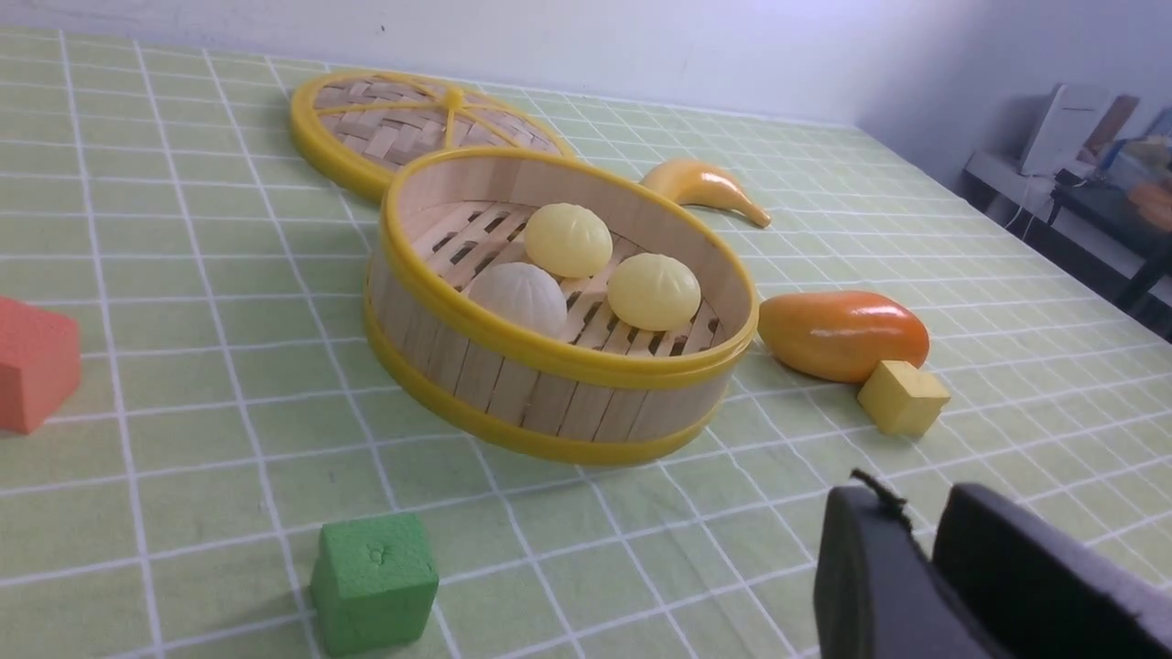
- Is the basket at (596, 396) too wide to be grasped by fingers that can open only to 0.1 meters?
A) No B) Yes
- B)
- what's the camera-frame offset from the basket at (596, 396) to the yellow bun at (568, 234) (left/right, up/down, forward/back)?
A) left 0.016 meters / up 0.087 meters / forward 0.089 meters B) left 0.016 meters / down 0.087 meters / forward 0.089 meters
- A)
